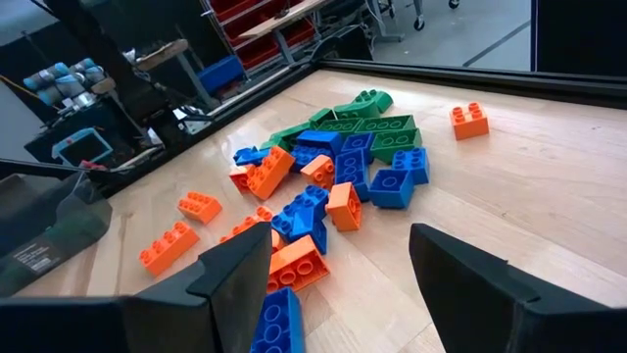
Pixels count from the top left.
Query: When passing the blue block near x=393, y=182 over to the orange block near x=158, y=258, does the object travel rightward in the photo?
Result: No.
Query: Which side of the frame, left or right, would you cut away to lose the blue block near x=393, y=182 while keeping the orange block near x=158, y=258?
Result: Right.
